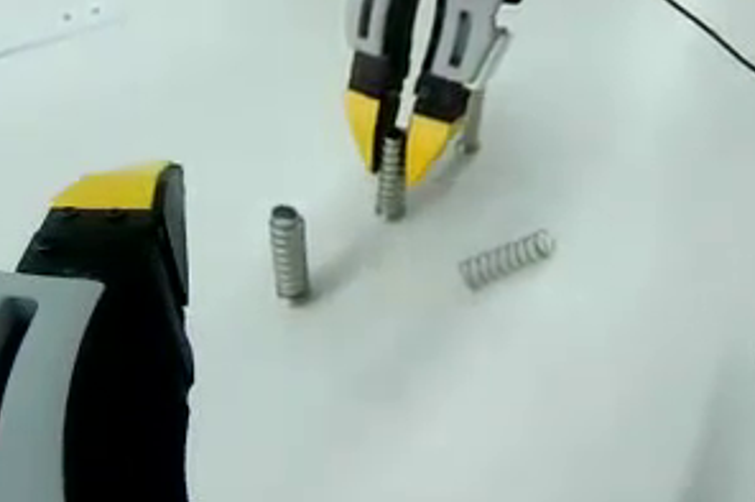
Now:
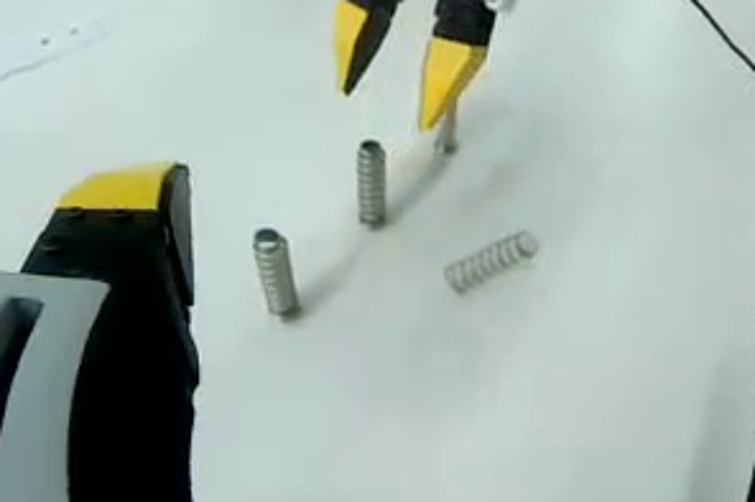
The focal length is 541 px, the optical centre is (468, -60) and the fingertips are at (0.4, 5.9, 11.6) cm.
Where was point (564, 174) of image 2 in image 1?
[582, 178]
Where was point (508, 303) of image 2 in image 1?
[520, 300]
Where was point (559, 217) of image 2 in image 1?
[574, 220]
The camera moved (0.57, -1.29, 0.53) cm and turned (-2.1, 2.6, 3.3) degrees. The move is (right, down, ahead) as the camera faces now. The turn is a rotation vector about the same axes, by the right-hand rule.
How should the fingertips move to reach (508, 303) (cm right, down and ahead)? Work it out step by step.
Same point in image 1: (520, 300)
Lens distortion: too large to triangulate
Depth ≈ 23.0 cm
Right of the camera ≈ 2.0 cm
Down from the camera ≈ 18.6 cm
From the fingertips = (right, down, depth) - fingertips = (2.0, 18.6, 23.0) - (0.4, 5.9, 11.6) = (1.6, 12.7, 11.4) cm
If I closed now, would that point be between the fingertips? no
